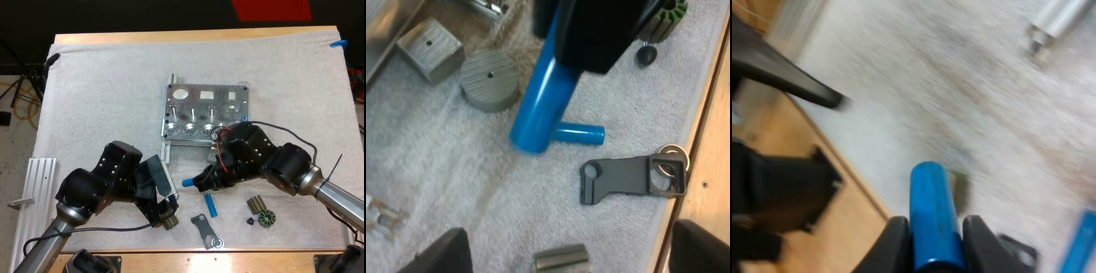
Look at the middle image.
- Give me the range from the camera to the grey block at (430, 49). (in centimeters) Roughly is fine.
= 30
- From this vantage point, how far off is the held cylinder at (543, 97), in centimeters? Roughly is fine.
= 13
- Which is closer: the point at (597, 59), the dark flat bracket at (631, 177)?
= point at (597, 59)
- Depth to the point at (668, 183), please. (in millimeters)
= 319
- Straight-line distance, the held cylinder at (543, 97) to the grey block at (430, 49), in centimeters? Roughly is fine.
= 20
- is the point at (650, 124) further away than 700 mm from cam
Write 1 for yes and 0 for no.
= 0
